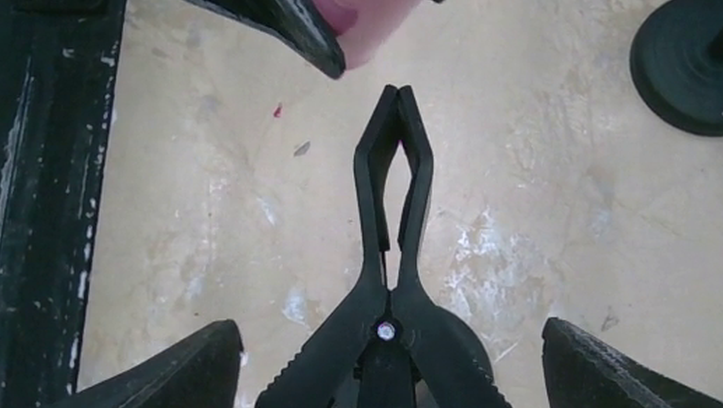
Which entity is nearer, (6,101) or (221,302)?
(221,302)

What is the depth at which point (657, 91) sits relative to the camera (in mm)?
416

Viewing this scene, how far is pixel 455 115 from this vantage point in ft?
1.432

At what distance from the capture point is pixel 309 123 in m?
0.442

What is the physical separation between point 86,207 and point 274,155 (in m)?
0.135

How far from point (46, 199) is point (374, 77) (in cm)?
24.5

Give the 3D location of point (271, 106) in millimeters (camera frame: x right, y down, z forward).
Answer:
(-64, -69, 449)

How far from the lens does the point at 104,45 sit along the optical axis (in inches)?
18.60

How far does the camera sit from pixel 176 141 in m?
0.445

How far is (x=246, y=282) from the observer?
1.337ft

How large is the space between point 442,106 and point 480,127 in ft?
0.102

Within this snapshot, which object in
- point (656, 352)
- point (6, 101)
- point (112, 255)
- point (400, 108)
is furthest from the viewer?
point (6, 101)

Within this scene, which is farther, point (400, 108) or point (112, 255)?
point (112, 255)

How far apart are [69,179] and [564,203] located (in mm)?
344

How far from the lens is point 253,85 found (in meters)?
0.455

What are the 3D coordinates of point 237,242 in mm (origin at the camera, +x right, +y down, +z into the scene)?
(-84, 27, 417)

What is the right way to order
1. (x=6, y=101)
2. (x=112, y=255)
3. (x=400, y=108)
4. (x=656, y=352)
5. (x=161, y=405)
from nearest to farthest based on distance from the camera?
(x=161, y=405), (x=400, y=108), (x=656, y=352), (x=112, y=255), (x=6, y=101)

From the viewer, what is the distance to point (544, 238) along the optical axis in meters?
0.402

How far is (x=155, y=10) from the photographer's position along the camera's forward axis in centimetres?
48.3

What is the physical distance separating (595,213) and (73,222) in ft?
1.172

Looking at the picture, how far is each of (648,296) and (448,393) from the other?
32.1 cm

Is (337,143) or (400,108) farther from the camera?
(337,143)

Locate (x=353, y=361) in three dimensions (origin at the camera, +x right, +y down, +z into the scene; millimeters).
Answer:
(-2, 31, 118)
